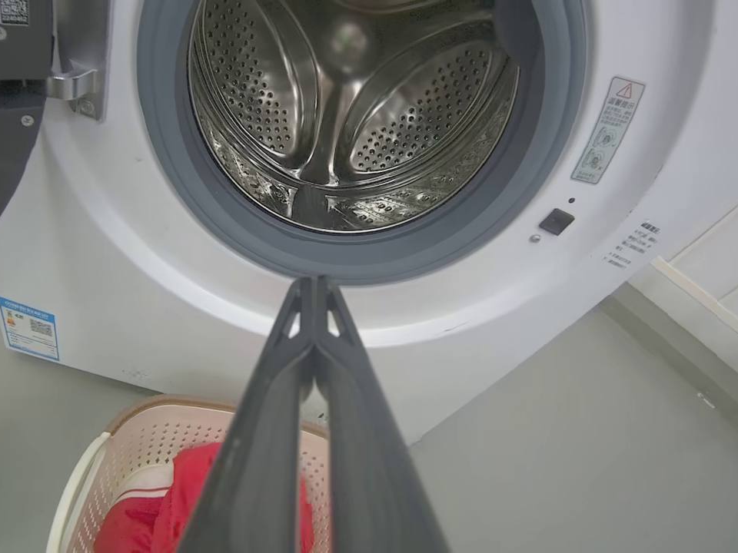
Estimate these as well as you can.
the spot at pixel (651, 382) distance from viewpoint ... 1284 mm
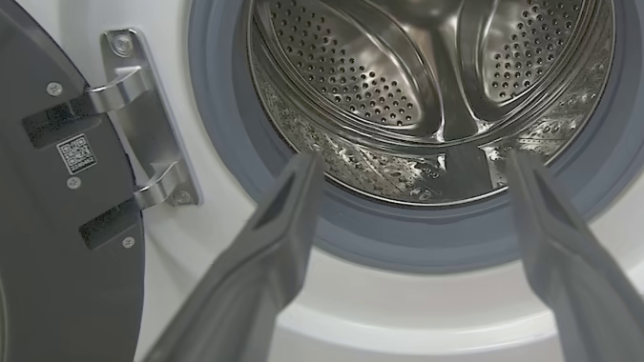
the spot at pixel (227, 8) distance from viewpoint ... 314 mm
